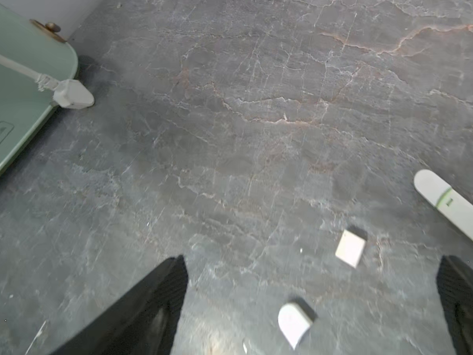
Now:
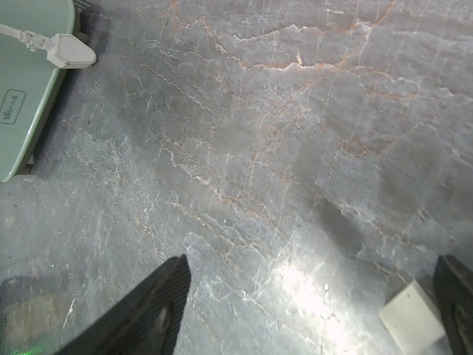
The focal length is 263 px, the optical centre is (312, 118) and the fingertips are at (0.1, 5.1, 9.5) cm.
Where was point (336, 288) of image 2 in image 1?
[307, 249]
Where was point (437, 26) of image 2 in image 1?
[361, 107]
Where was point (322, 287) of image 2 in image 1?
[298, 251]
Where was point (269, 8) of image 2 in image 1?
[265, 85]
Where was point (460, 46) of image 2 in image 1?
[370, 118]
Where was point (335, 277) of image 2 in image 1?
[306, 243]
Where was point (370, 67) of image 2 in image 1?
[327, 125]
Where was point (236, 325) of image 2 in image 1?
[235, 292]
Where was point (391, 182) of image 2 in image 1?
[338, 185]
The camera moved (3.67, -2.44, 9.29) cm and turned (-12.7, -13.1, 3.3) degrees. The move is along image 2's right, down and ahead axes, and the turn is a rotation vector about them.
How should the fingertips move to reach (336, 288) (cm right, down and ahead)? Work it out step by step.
Match in image 1: (307, 249)
Lens distortion: small
With the camera's turn undone = (307, 249) rotated by (12.7, 13.1, -3.3) degrees = (372, 183)
Shift in y = 183 − 288 = -105 px
Pixels from centre = 183 − 118 = 65 px
Depth = (focal length × move down − pixels from centre × move ahead) / shift = (263 × (-2.44) − 65 × 9.29) / (-105) = (-641.72 − 603.85) / (-105) = -1245.57 / (-105) = 11.9 cm
Right of the camera ≈ 1.1 cm
Down from the camera ≈ 7.2 cm
From the fingertips = (right, down, depth) − fingertips = (1.1, 7.2, 11.9) − (0.1, 5.1, 9.5) = (1.0, 2.1, 2.4) cm
Would the fingertips close on that exact spot? no
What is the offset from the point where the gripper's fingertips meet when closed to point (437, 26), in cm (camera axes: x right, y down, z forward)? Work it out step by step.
Match in image 1: (361, 107)
Lens distortion: small, but non-square pixels can throw off triangulation
Estimated depth ≈ 11.3 cm
Right of the camera ≈ 5.4 cm
Down from the camera ≈ -3.7 cm
From the fingertips = (right, down, depth) − fingertips = (5.4, -3.7, 11.3) − (0.1, 5.1, 9.5) = (5.3, -8.8, 1.8) cm
Would the fingertips close on that exact spot? no
